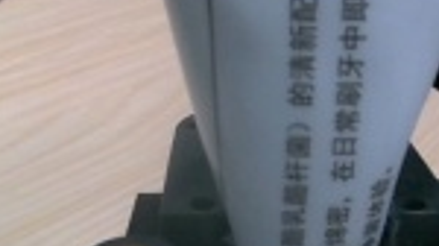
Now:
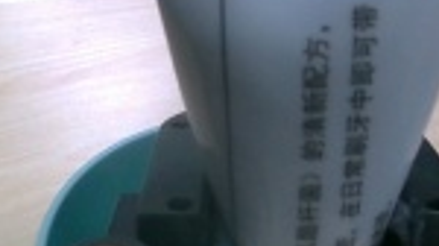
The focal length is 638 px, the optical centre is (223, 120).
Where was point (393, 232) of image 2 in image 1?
on the gripper
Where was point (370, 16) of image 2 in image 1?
moved
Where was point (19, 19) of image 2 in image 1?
out of view
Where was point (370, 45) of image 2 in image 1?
moved
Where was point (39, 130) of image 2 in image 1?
out of view
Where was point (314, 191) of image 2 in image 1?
moved
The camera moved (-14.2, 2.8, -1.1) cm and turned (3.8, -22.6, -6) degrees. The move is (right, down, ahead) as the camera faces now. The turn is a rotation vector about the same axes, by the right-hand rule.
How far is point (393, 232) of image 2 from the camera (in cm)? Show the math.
Same point in image 1: it moves with the camera, so can't triangulate
Depth ~ 8.2 cm
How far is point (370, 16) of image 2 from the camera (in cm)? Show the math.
Same point in image 1: it moved, so can't triangulate
Depth ~ 5.6 cm
